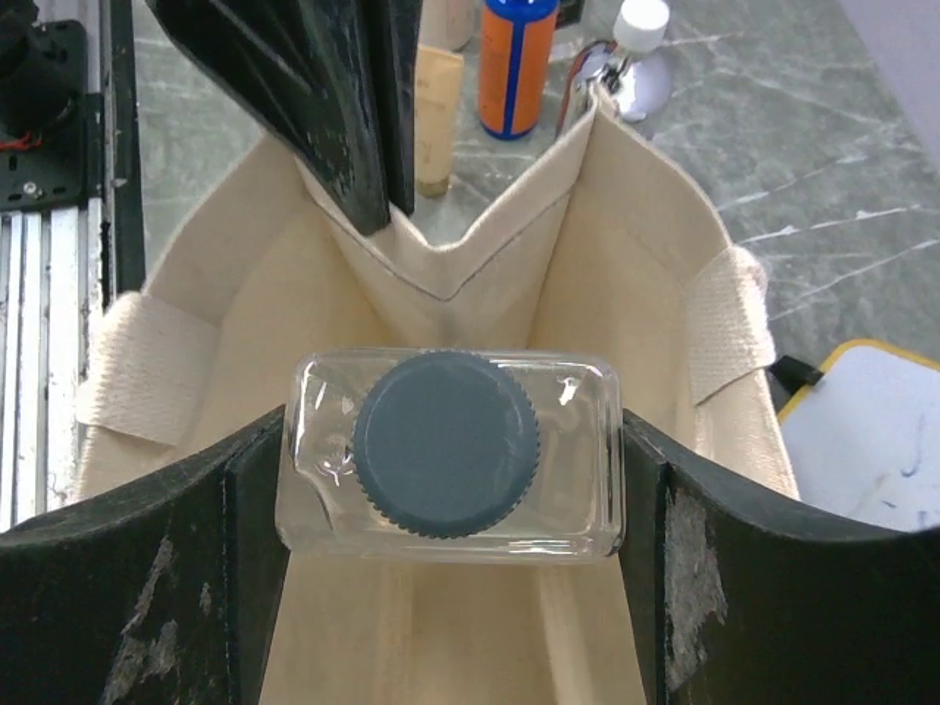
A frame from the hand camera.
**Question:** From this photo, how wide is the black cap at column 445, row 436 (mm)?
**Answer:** 35 mm

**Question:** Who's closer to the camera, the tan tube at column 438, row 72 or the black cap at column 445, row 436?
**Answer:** the black cap

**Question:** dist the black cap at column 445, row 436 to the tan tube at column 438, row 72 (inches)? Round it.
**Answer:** 13 in

